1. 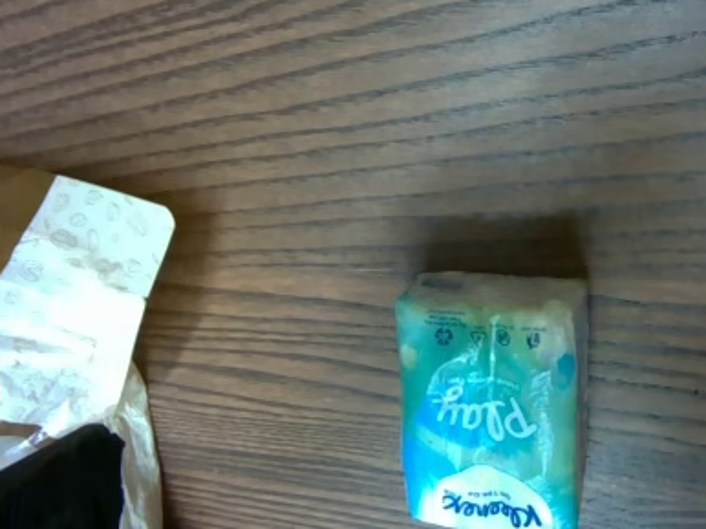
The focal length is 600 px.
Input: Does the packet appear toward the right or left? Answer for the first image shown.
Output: right
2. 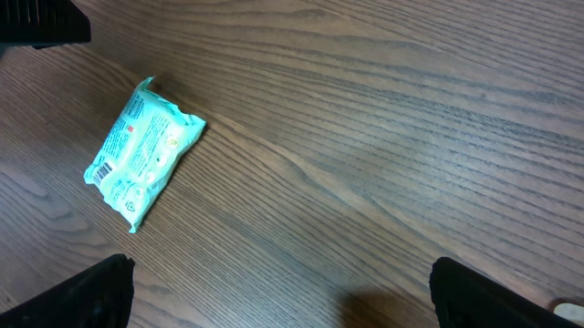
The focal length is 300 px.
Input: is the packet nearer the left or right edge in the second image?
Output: left
